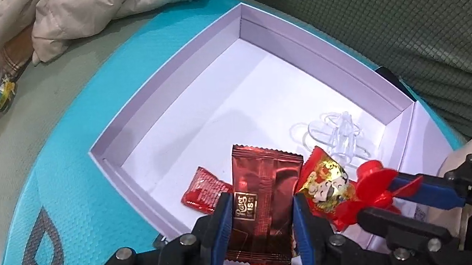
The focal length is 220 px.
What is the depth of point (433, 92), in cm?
25.8
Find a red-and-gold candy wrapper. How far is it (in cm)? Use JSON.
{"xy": [325, 182], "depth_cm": 17.6}
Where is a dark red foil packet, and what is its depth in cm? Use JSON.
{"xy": [262, 206], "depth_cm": 11.4}
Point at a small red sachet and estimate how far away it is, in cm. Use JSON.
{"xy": [205, 193], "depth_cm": 18.3}
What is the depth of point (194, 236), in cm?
7.5
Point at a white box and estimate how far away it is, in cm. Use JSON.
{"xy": [184, 81], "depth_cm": 21.2}
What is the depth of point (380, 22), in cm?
24.0
